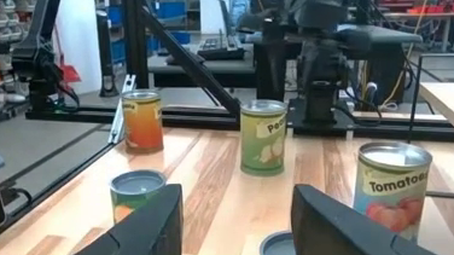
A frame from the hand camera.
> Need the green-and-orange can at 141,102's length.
My estimate is 4.2 inches.
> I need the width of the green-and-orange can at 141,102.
I'd say 2.4 inches.
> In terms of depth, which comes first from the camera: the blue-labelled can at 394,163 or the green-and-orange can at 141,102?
That's the blue-labelled can.
